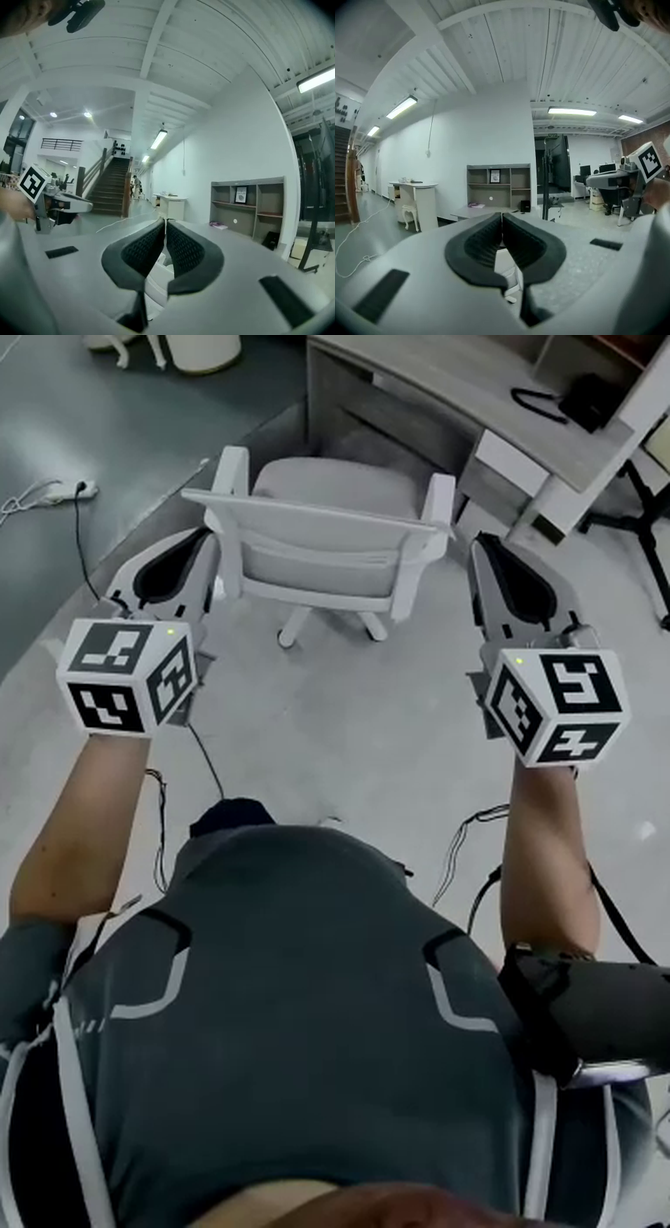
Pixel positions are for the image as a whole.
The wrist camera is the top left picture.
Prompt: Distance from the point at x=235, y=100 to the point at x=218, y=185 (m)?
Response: 1.26

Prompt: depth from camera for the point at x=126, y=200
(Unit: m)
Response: 2.73

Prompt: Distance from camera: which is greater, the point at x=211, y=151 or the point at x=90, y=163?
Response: point at x=90, y=163

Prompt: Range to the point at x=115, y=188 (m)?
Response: 3.39

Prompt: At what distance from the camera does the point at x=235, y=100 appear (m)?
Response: 1.10

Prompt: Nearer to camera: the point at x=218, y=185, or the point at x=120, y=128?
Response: point at x=218, y=185

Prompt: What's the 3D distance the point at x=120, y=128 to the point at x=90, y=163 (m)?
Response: 1.68

